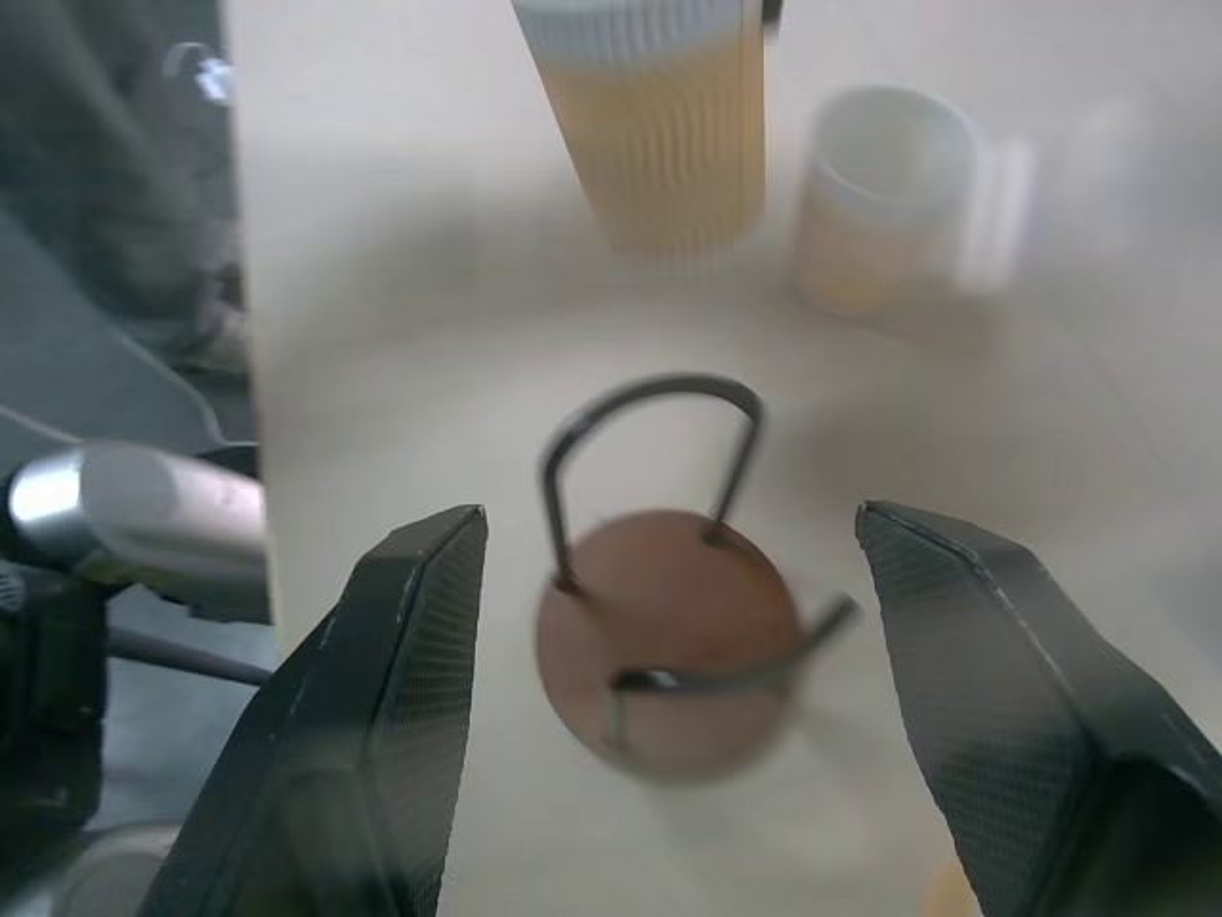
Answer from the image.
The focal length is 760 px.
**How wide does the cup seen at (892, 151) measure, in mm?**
66

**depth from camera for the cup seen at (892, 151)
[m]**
0.341

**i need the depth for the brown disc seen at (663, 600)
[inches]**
12.0

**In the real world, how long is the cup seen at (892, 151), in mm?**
102

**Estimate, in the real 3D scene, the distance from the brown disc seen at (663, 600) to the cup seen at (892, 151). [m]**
0.227

